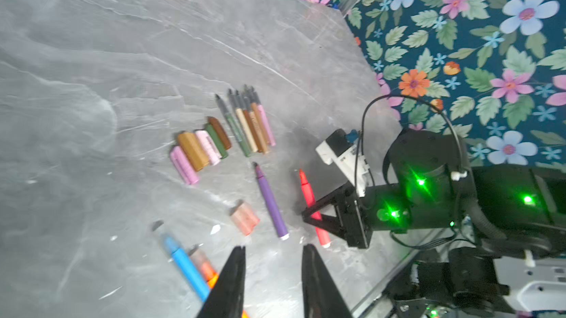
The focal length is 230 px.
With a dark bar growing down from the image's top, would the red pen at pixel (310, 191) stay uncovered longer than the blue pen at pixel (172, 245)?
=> No.
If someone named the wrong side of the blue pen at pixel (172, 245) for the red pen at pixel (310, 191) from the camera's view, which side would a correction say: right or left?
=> Right.
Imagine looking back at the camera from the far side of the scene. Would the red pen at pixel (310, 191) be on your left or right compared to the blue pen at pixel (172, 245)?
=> Left.
